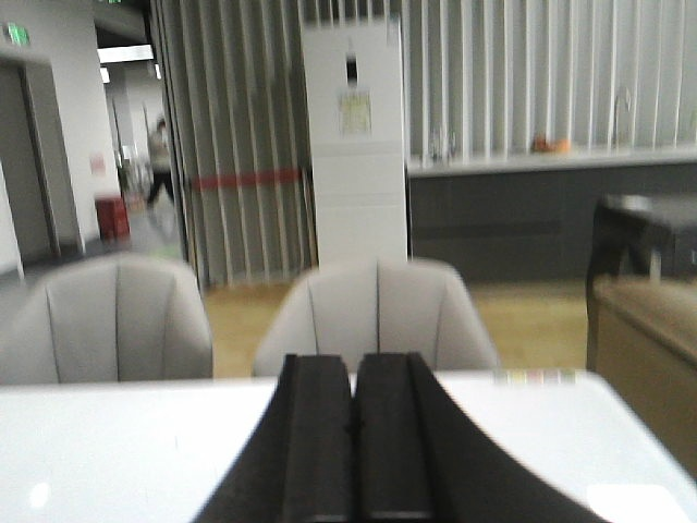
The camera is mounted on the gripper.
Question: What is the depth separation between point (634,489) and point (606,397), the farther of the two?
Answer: 22.2 centimetres.

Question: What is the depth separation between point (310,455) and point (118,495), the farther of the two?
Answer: 63.2 centimetres.

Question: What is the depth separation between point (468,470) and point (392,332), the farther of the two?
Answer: 107.4 centimetres.

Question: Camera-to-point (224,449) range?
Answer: 79.7 centimetres.

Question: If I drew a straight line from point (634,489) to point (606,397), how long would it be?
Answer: 23.9 centimetres.

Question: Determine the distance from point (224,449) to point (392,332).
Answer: 46.5 centimetres.

